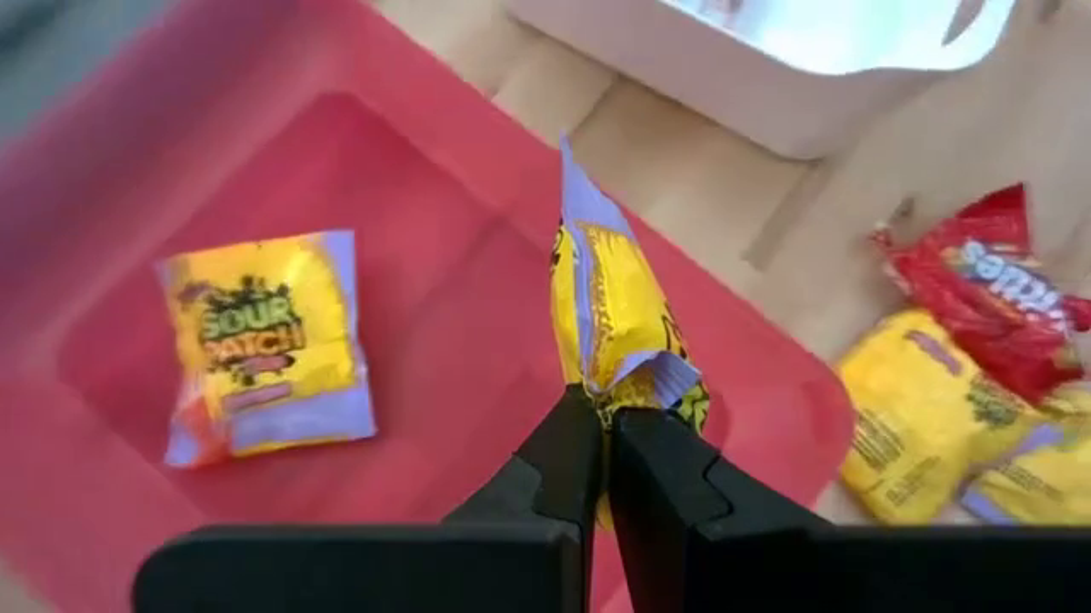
I'm wondering whether the yellow square packet at pixel (275, 397) is less wide than 5 inches.
yes
I need to know which is nearer the camera, the red candy packet at pixel (967, 271) or the white bin at pixel (790, 67).
white bin
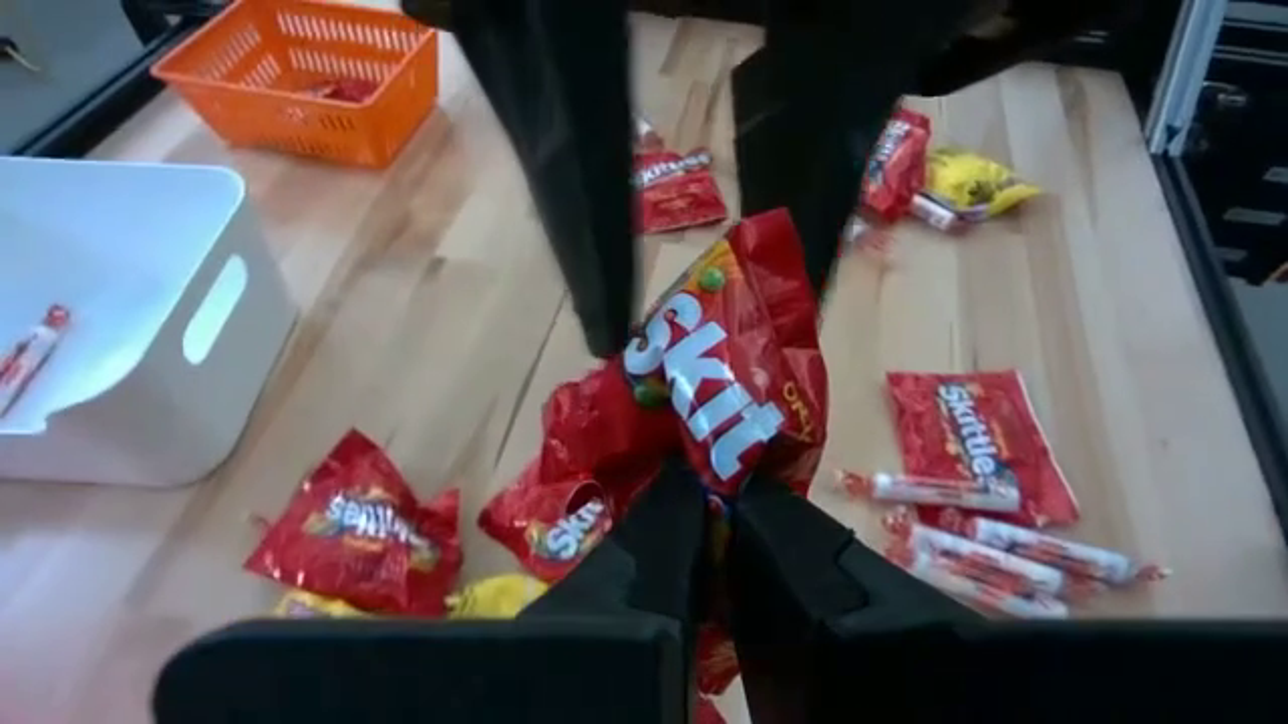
I need to know which is nearer the camera, the white bin at pixel (131, 240) or the red candy packet at pixel (359, 546).
red candy packet
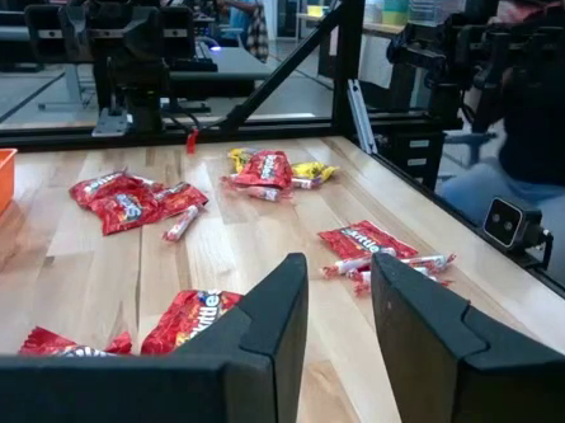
I need to know which is nearer the camera, the red candy packet at pixel (199, 308) or the red sweet at pixel (126, 211).
red candy packet
